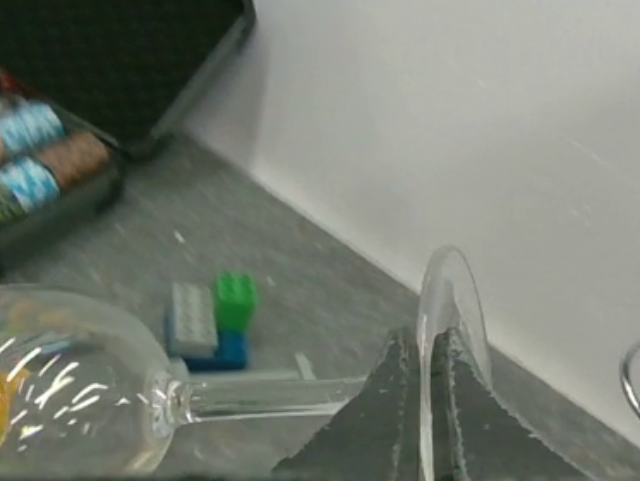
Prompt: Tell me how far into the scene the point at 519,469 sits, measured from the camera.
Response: 7.7 centimetres

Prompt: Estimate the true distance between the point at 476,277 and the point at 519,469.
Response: 75.2 centimetres

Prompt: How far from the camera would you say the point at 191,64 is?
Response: 77.9 centimetres

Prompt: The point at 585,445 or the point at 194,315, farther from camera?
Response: The point at 585,445

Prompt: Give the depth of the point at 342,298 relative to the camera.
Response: 77.4 centimetres

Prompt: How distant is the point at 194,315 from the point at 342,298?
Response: 18.9 centimetres

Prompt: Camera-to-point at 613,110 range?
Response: 67.3 centimetres

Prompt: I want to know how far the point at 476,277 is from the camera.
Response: 81.2 centimetres

